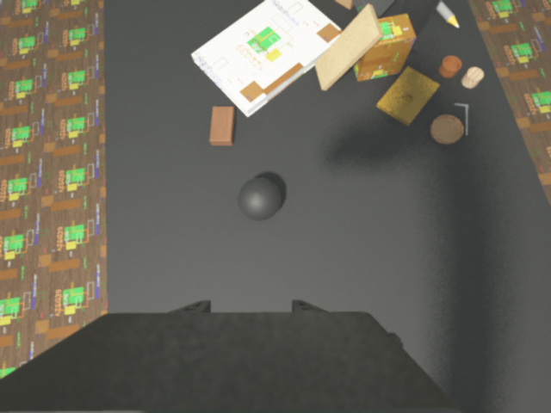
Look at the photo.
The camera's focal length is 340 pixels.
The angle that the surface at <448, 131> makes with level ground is 0°.
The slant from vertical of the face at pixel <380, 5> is 48°.
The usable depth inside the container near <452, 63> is 0.5 in.
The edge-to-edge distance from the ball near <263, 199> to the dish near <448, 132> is 11.0 in.
